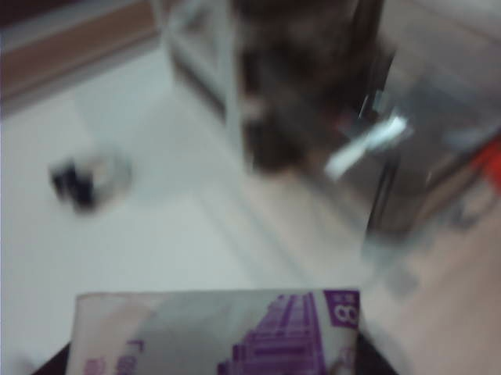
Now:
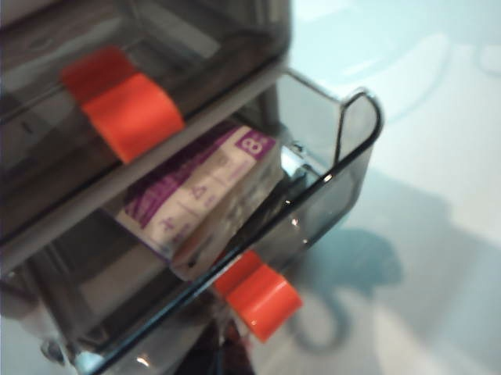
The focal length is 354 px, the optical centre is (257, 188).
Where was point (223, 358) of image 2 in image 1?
on the gripper
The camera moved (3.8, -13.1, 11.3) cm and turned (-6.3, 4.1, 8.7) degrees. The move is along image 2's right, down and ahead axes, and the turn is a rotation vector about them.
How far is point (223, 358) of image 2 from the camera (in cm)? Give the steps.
Same point in image 1: it moves with the camera, so can't triangulate
Estimated depth ≈ 8.0 cm
